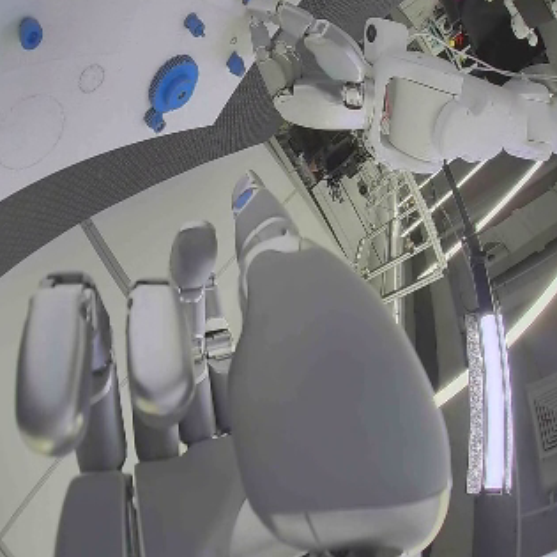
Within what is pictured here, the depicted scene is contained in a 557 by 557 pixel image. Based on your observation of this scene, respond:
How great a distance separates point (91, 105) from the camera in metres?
0.157

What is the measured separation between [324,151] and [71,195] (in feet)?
6.453

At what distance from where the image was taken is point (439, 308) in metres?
2.749

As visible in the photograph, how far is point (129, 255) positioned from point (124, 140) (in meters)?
0.920

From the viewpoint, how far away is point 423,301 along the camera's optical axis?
3052 mm

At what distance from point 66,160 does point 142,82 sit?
0.336 ft

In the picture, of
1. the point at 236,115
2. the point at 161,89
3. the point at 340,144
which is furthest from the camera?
the point at 340,144

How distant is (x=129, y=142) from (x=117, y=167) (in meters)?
0.043

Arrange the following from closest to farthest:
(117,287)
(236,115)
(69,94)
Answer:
1. (69,94)
2. (236,115)
3. (117,287)

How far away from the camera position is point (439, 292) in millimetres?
2883

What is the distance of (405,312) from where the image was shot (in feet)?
10.072

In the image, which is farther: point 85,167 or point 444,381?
point 444,381

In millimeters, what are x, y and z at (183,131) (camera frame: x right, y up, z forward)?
(-151, 193, 344)

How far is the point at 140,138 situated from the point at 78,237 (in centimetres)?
92.1

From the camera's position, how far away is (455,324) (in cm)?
241.7

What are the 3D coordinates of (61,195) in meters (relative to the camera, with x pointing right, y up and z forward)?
(-0.255, 0.084, 0.206)

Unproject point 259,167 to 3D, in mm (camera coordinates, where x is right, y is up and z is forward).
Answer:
(-104, 503, 1299)

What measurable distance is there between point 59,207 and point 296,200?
124.8 cm

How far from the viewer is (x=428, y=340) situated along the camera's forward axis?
2.620 metres

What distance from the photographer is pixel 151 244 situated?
3.527 ft

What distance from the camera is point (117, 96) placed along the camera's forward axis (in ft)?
0.582

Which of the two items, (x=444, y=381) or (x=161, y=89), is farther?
(x=444, y=381)

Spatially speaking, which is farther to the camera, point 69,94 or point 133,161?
point 133,161
